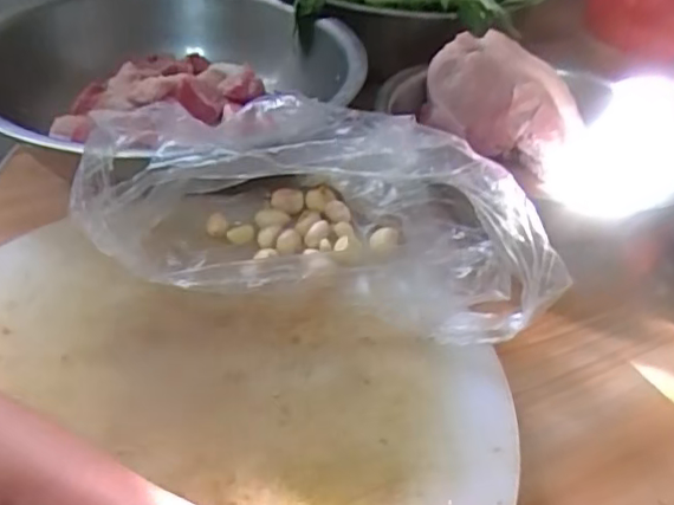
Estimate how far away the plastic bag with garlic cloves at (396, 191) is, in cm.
47.6
